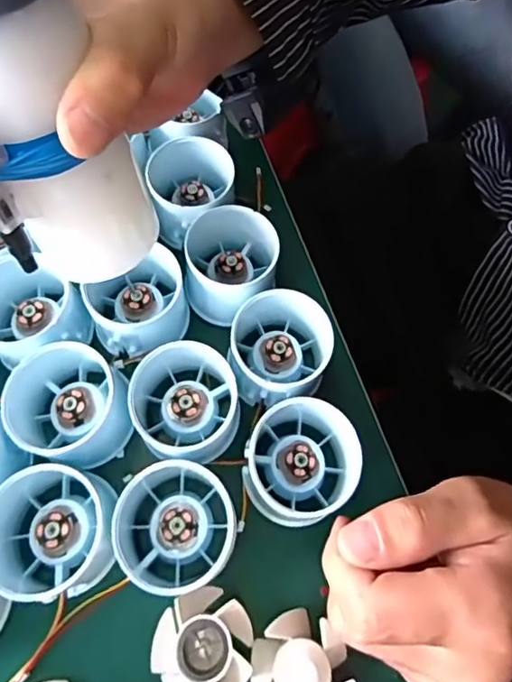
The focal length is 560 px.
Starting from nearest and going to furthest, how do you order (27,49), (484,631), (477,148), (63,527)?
(27,49)
(484,631)
(63,527)
(477,148)

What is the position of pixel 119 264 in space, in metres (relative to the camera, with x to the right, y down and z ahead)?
(-0.061, -0.037, 0.250)

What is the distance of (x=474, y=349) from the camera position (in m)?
0.507

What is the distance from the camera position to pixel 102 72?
0.170 metres

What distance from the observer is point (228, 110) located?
0.308 metres

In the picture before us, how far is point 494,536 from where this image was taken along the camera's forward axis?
251 mm

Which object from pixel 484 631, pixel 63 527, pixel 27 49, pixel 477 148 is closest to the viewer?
pixel 27 49

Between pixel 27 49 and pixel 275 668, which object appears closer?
pixel 27 49

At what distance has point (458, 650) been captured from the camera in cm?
23.2

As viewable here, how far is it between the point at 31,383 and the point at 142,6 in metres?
0.198

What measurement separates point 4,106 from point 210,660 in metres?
0.253

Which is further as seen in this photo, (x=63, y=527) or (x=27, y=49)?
(x=63, y=527)

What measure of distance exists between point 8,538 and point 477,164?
1.603 feet

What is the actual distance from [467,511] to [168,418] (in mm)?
146

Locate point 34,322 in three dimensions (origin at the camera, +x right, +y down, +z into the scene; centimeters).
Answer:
(-11.8, -1.4, 30.5)

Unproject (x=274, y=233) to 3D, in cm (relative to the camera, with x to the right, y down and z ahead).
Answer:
(1.0, -6.3, 30.9)

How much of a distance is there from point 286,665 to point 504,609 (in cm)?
10.2

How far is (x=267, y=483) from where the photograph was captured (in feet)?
1.009

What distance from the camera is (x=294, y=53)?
0.286 m

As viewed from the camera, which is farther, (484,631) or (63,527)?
(63,527)

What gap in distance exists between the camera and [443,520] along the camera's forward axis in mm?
245

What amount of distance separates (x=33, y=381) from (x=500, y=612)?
232 millimetres

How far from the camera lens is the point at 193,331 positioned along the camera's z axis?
1.107ft
